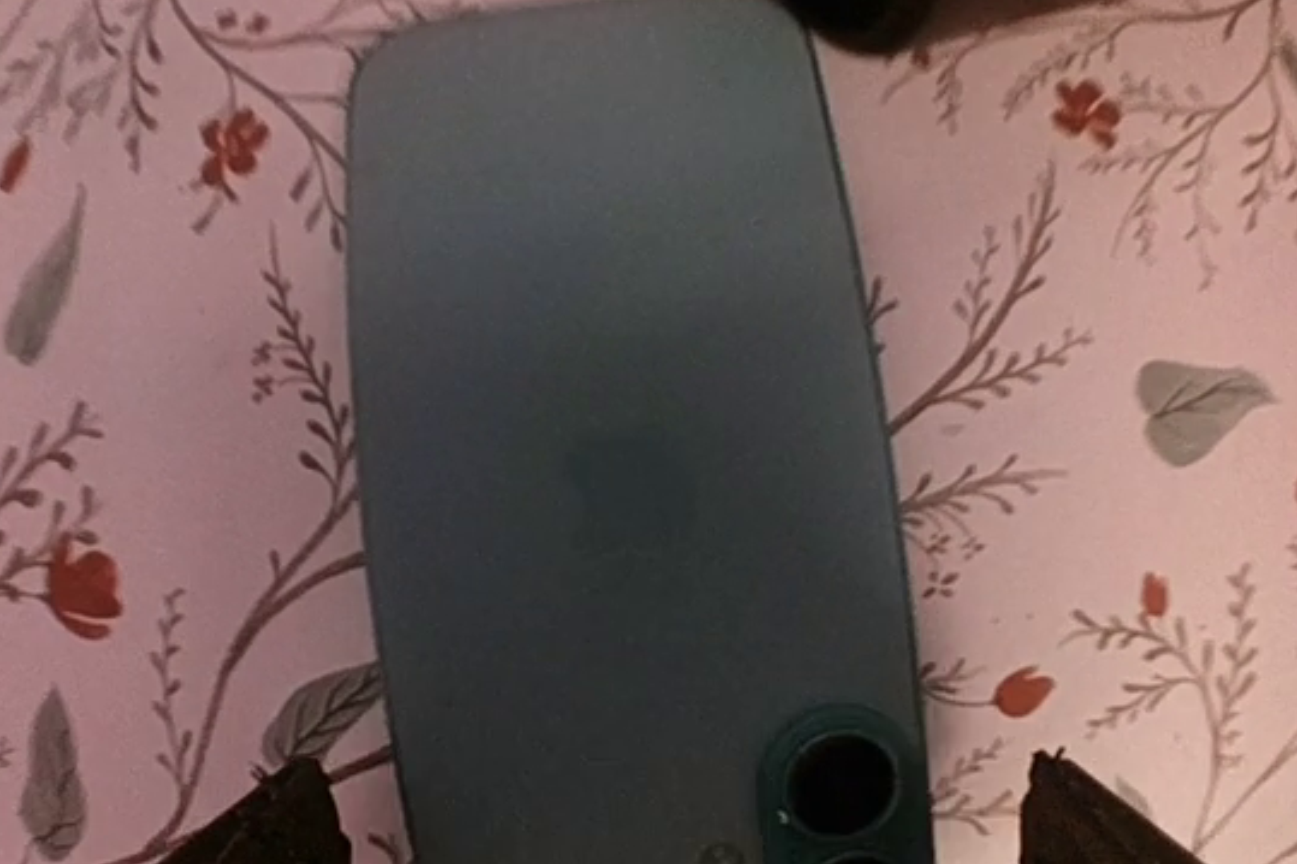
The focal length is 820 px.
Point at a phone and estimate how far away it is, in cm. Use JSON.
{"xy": [641, 598], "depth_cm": 10.3}
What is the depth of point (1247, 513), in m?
0.117
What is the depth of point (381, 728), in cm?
10.4
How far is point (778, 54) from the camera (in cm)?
12.0
